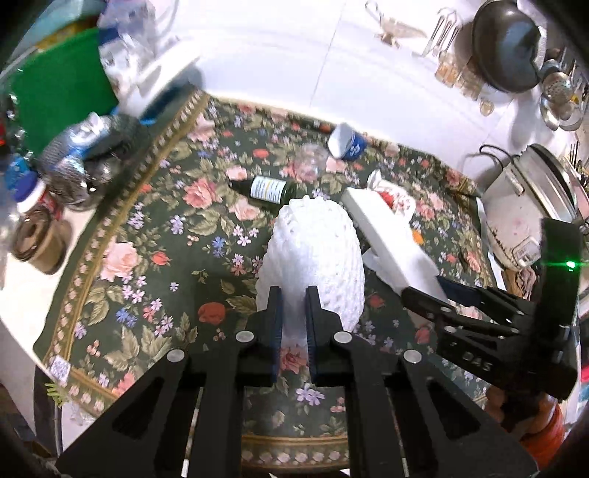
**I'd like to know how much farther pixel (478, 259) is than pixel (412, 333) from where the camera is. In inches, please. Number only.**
5.0

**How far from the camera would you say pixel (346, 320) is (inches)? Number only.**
5.0

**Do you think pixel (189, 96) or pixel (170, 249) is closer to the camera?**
pixel (170, 249)

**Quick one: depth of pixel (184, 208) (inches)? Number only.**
10.5

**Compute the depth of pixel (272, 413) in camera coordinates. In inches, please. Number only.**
6.4

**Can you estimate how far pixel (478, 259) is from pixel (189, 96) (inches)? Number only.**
26.1

